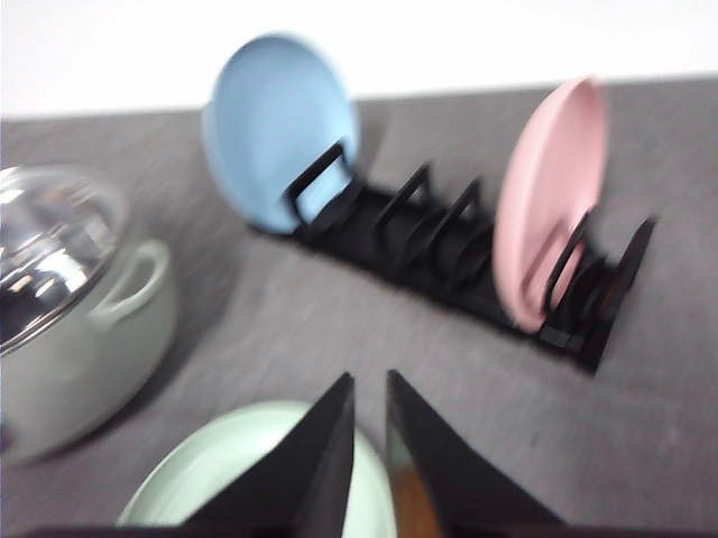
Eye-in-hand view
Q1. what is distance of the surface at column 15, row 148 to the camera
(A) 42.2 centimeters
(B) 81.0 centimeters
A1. (B)

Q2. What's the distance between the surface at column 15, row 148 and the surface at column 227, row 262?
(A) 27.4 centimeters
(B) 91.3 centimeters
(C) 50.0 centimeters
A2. (C)

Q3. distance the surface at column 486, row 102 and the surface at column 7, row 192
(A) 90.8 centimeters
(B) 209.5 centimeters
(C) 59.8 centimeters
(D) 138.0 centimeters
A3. (C)

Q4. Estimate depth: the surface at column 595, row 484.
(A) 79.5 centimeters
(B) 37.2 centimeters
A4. (B)

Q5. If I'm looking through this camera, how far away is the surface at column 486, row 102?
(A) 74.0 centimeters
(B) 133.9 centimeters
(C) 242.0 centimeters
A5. (A)

